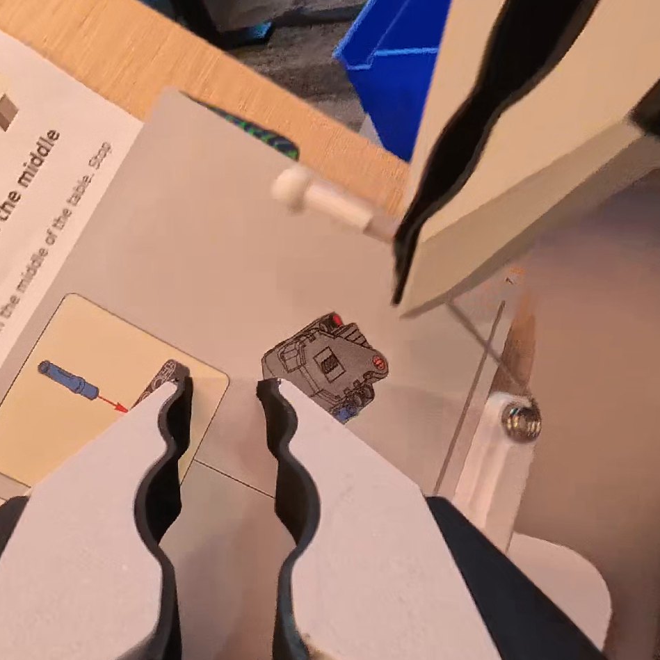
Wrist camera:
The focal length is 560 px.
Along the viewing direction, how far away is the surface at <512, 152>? 0.125 meters
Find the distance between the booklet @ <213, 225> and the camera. 0.165 meters
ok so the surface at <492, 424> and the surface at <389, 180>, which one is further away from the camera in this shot the surface at <389, 180>
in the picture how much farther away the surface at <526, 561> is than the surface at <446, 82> 0.160 meters
